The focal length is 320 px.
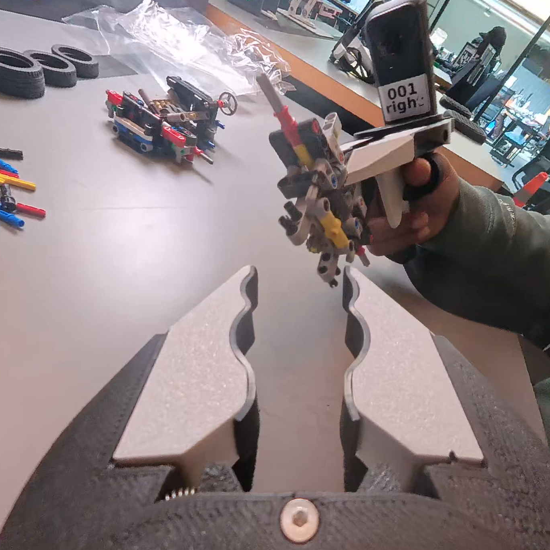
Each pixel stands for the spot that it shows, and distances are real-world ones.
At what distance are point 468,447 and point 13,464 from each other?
16.7cm

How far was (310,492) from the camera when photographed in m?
0.159

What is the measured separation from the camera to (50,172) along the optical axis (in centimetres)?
26.6

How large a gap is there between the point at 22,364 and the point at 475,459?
0.190m

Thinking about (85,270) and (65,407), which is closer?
(65,407)

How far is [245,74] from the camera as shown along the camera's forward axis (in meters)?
0.532

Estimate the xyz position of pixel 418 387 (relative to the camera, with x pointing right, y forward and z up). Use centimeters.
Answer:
(3.5, 7.3, -2.7)

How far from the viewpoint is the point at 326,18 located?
14.446ft

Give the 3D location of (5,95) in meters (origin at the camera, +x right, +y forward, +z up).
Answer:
(-0.231, 0.317, 0.152)

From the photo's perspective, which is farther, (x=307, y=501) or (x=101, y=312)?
(x=101, y=312)

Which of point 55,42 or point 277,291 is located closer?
point 277,291

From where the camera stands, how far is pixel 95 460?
62 mm

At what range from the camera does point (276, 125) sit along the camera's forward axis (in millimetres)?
527

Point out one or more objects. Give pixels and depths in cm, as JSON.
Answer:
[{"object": "boxy half-built chassis", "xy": [163, 123], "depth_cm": 33.1}, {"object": "axle sub-assembly", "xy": [317, 198], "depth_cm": 15.9}, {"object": "smooth grey table", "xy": [92, 289], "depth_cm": 20.5}]

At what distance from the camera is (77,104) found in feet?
1.156

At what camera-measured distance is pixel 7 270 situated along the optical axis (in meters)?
0.196

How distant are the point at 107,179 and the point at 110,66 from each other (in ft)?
0.823

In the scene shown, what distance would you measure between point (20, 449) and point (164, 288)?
0.365 ft
